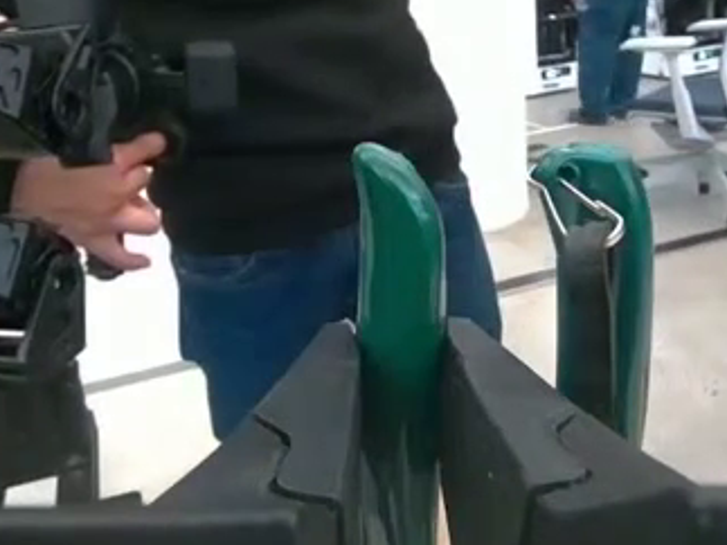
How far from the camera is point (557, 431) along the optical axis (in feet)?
0.239

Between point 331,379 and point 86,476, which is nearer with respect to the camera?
point 331,379

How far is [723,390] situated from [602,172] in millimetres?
1894

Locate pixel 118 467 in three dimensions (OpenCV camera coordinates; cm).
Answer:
(-59.1, 46.7, 174.1)

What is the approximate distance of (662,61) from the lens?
2.751 meters

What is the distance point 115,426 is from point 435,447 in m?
1.953

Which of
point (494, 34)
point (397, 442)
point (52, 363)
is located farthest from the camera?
point (494, 34)

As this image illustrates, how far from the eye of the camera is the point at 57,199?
37.9 cm

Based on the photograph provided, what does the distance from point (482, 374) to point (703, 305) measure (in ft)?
7.565

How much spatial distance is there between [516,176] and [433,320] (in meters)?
2.871

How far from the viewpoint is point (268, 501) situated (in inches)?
2.32

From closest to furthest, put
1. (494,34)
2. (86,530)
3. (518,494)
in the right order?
(86,530) < (518,494) < (494,34)

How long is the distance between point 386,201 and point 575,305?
0.134 feet

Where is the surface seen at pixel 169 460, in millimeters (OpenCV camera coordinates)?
(-468, 451, 1753)

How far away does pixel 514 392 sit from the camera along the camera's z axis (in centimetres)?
8.2

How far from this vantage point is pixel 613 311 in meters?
0.116

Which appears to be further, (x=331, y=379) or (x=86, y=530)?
(x=331, y=379)

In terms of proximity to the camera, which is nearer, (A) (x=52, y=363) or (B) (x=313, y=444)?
(B) (x=313, y=444)

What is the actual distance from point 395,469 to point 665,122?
298.0 centimetres

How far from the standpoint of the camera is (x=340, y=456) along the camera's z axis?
6.7cm

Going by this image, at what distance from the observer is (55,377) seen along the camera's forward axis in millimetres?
402

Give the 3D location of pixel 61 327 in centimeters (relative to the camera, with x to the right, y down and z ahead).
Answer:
(-16.9, 3.1, 39.9)

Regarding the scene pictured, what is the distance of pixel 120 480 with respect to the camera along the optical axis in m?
1.697
